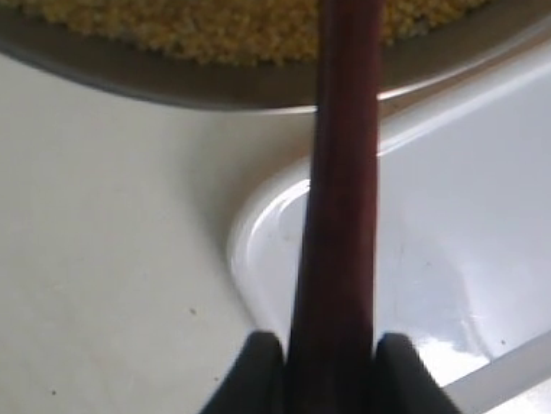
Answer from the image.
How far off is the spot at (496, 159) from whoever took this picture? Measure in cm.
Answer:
Somewhere near 24.5 centimetres.
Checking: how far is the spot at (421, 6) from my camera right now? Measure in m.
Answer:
Maybe 0.121 metres.
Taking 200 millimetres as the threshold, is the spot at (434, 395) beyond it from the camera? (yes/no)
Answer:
no
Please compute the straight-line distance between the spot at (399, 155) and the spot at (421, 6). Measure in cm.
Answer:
Just about 10.9 centimetres.
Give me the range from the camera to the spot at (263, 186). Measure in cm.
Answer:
The spot at (263, 186) sits about 21.2 centimetres away.
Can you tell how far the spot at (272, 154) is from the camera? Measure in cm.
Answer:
Around 21.0 centimetres.
